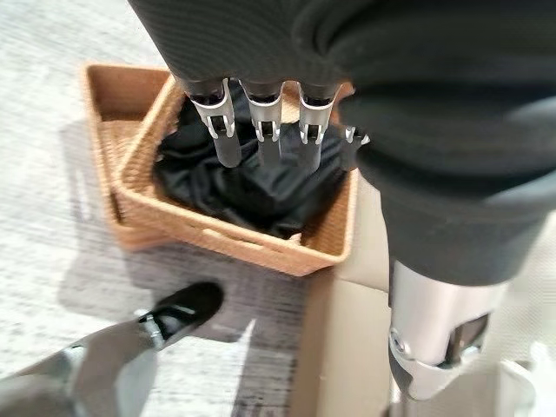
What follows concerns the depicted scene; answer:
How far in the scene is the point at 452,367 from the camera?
3.14 inches

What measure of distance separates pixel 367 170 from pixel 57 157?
0.599 meters

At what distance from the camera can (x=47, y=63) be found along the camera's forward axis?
0.521m

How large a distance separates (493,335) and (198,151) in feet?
1.338

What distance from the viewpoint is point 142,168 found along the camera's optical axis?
13.64 inches

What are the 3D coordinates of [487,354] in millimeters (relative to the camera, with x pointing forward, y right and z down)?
(265, 196, 127)

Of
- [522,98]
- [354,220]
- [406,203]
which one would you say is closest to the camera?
[522,98]

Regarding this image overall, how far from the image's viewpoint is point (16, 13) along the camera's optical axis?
1.725 ft

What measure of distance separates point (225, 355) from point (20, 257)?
36.3 cm

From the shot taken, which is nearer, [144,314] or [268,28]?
[268,28]

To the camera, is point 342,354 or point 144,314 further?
point 144,314

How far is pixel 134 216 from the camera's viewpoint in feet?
1.125

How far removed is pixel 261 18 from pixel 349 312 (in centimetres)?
34.4

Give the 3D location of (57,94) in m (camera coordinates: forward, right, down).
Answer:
(0.511, -0.432, -0.246)

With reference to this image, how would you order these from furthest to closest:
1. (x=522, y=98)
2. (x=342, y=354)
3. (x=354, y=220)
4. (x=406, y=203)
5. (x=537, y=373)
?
(x=354, y=220) > (x=342, y=354) > (x=537, y=373) > (x=406, y=203) > (x=522, y=98)

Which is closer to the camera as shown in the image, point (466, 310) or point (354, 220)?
point (466, 310)

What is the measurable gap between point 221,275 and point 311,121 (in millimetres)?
436

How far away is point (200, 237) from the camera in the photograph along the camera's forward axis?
372 millimetres

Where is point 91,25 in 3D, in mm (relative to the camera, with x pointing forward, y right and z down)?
(586, -423, -432)

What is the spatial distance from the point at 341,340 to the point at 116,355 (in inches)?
9.49

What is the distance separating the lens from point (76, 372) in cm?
17.8

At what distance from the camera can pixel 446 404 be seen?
10.93 inches

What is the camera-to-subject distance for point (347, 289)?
366 mm
